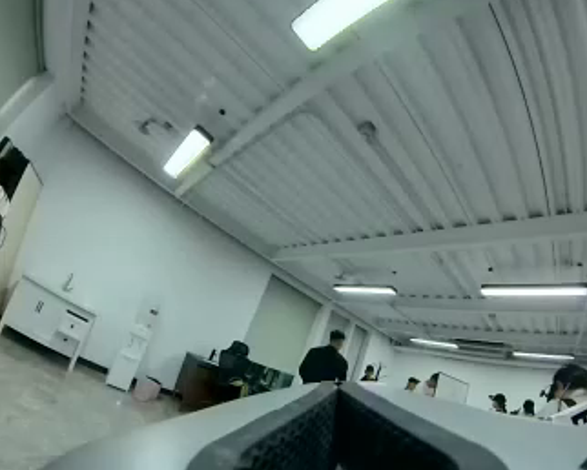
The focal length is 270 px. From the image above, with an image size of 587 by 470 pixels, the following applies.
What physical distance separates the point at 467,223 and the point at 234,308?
393.5 cm

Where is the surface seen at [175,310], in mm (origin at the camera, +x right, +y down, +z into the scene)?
(-1869, 1164, 4174)

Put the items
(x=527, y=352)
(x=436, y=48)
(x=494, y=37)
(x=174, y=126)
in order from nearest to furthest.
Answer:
1. (x=494, y=37)
2. (x=436, y=48)
3. (x=174, y=126)
4. (x=527, y=352)

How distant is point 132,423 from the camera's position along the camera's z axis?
7.648 feet

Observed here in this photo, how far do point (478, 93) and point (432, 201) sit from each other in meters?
1.179

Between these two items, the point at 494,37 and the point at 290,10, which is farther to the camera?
the point at 290,10

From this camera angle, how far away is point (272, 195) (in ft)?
11.747

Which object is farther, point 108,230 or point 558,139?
point 108,230

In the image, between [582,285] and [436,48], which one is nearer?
[436,48]

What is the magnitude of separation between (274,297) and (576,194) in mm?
5004

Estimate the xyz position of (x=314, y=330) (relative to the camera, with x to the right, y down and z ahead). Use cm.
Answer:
(41.7, 204.2, 565.7)

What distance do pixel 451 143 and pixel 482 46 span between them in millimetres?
767

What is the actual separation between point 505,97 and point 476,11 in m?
0.584

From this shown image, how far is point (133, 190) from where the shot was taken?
158.46 inches

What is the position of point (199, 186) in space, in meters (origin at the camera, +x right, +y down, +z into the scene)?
(-1.435, -0.738, 4.175)

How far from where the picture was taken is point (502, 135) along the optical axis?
156.5 centimetres

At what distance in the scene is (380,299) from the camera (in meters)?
4.897

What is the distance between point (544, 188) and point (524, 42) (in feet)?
4.118

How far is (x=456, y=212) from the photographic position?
2.426 metres

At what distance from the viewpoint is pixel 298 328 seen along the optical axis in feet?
18.732

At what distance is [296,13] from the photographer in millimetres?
1508

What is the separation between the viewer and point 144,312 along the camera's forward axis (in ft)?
12.751

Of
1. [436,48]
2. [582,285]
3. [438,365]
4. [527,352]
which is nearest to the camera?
[436,48]
